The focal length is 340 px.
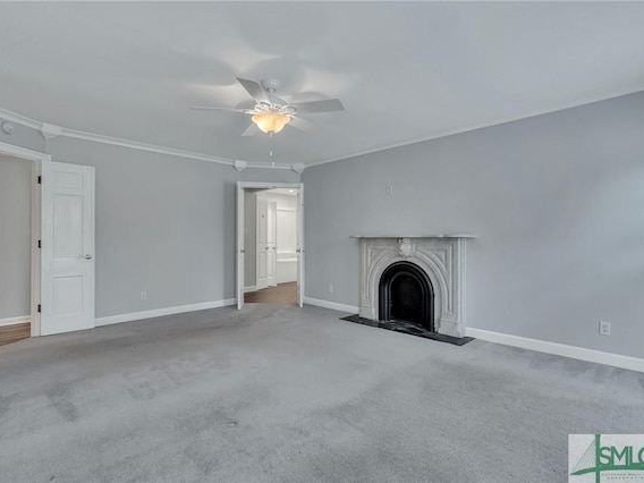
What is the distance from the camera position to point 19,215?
15.9 feet

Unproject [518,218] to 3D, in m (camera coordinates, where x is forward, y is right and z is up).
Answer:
(3.75, 2.15, 0.25)

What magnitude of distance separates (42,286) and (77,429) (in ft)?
8.94

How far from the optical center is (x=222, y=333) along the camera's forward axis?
418 centimetres

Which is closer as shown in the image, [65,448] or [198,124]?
[65,448]

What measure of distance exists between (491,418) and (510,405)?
11.3 inches

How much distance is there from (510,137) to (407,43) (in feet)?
6.84

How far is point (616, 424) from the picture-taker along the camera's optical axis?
2174 mm

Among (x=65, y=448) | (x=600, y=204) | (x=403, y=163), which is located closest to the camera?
(x=65, y=448)

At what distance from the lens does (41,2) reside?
1959 millimetres

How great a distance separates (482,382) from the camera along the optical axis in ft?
9.21

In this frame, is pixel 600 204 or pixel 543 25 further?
pixel 600 204

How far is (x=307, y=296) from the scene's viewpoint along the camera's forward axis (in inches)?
240

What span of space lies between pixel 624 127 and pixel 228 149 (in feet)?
14.9

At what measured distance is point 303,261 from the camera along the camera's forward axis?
19.7 feet

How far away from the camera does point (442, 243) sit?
14.0ft

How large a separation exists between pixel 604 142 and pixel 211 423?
4.10 m

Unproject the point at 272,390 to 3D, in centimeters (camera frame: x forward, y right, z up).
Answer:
(264, -38, -115)

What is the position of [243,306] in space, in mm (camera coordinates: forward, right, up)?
(5769, -1326, -1097)

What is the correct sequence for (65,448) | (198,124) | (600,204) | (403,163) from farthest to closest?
(403,163) > (198,124) > (600,204) > (65,448)

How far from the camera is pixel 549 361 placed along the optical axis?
3301mm

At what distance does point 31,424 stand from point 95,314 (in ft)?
8.56

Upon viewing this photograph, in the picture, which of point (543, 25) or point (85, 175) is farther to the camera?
point (85, 175)
